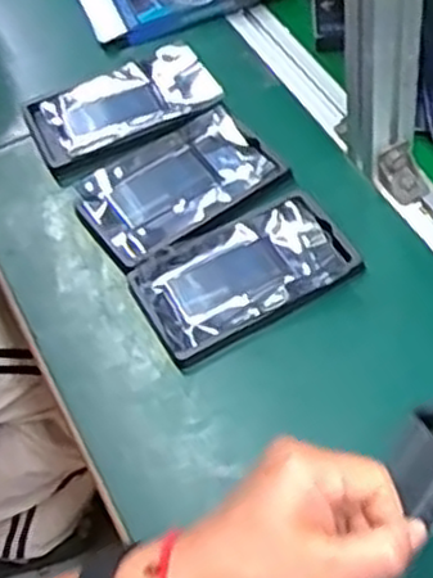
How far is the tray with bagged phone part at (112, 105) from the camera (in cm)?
77.0
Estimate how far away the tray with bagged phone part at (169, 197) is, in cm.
71.5
